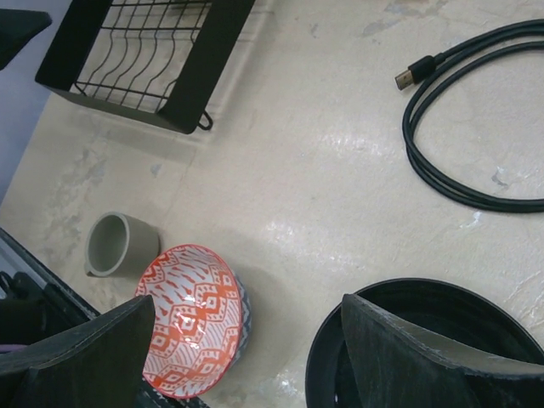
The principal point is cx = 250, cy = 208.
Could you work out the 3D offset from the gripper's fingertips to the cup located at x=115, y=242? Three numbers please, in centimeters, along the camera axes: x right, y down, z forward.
(-14.6, 0.1, 25.6)
